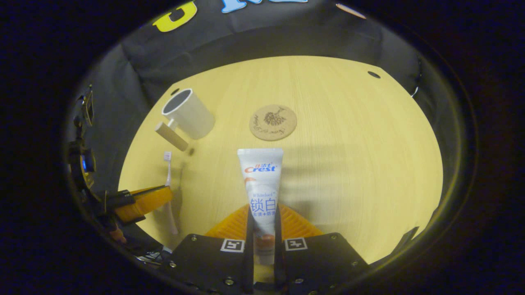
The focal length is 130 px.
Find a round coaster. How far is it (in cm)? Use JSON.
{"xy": [274, 119], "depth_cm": 24.1}
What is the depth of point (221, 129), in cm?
26.1
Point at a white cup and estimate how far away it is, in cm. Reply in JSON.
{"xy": [186, 113], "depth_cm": 19.7}
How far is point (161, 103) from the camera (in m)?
0.449
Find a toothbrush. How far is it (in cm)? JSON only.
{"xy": [174, 230], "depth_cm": 15.7}
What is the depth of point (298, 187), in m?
0.176
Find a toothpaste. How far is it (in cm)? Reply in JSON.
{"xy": [261, 160], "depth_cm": 11.3}
